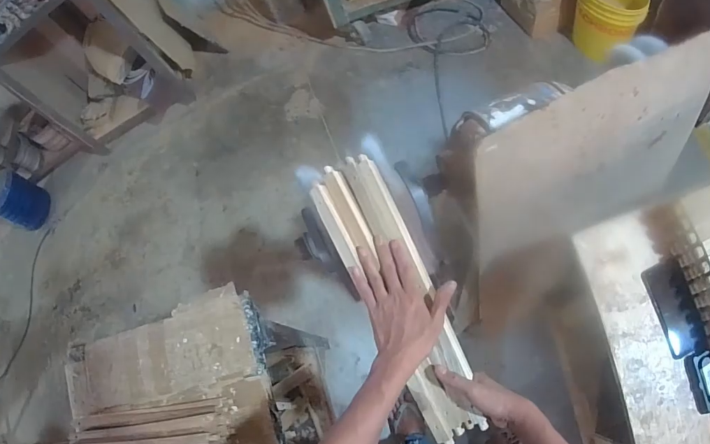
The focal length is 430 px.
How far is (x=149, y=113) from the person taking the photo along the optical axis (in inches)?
83.01

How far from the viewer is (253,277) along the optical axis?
1645 millimetres

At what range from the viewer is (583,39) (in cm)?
164.6

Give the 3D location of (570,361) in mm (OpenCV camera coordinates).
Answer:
(638, 406, 1112)

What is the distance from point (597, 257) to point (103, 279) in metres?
2.08

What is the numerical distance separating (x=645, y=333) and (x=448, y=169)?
45.0 cm

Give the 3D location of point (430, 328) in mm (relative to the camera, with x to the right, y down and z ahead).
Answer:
(98, 138, 541)

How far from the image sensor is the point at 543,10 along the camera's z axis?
65.03 inches

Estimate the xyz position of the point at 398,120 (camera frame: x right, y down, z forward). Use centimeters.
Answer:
(18.3, -43.1, 178.6)

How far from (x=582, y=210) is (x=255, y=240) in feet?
4.12

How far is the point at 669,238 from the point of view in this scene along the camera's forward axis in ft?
1.95

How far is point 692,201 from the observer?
532 millimetres

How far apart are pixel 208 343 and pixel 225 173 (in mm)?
1190

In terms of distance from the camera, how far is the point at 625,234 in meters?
0.62

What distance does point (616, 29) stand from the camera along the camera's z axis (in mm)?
1507

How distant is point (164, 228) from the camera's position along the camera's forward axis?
1878 mm

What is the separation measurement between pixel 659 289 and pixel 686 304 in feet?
0.21
